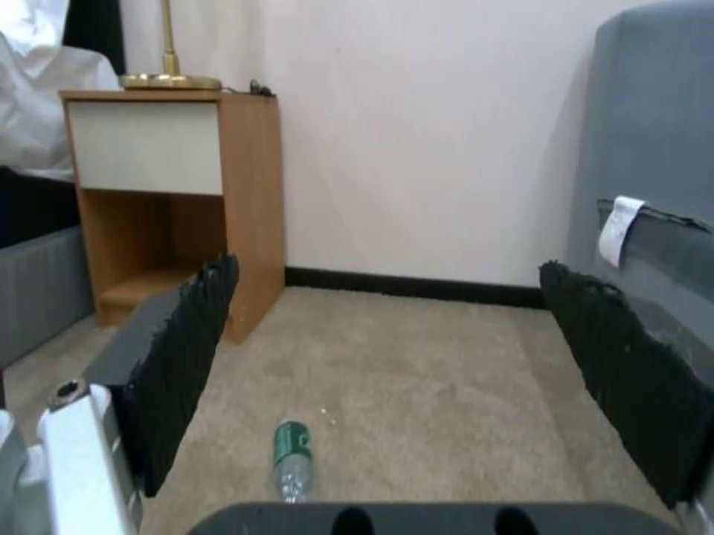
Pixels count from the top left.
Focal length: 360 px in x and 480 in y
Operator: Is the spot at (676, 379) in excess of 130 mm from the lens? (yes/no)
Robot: no
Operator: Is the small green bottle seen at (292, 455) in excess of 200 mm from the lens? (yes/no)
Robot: yes
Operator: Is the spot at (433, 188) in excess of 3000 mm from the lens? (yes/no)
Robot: no
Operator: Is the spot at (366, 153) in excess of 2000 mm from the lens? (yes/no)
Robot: no
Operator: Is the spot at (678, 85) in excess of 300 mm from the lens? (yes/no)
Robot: yes
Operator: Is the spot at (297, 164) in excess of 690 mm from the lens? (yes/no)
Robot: yes
